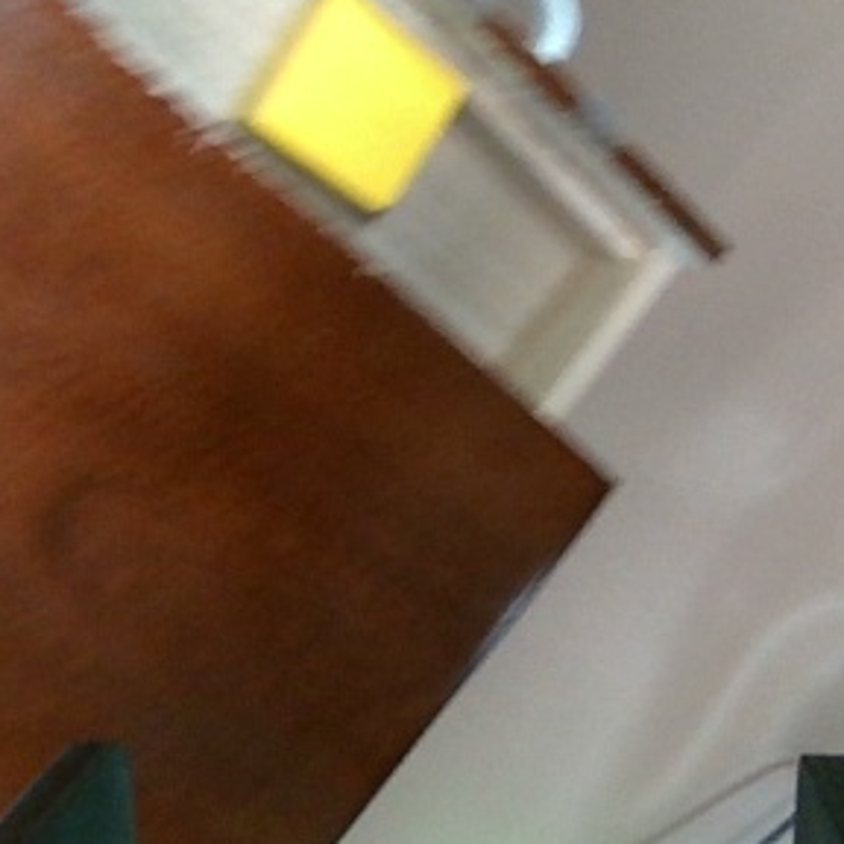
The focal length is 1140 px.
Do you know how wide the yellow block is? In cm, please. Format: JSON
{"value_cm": 5.5}

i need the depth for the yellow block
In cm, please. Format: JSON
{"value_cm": 36.4}

